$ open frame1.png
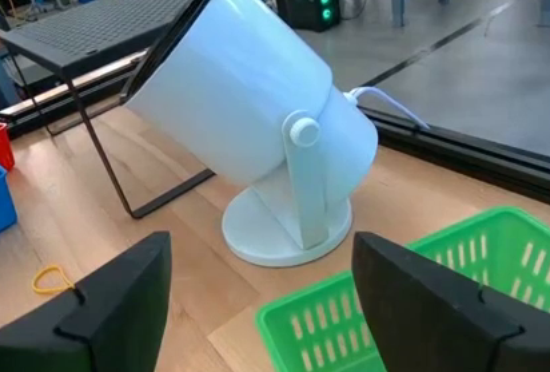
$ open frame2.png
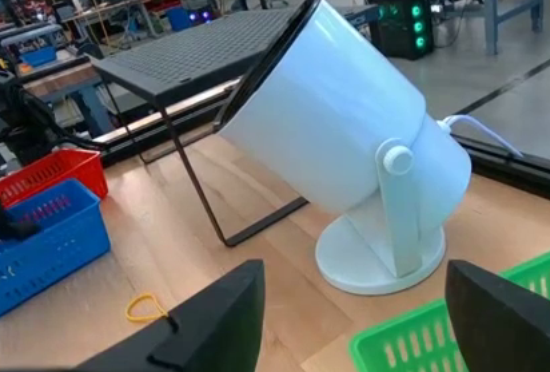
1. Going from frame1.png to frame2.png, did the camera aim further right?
No
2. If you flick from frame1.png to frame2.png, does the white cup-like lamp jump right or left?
Right
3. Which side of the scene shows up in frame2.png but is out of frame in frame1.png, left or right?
Left
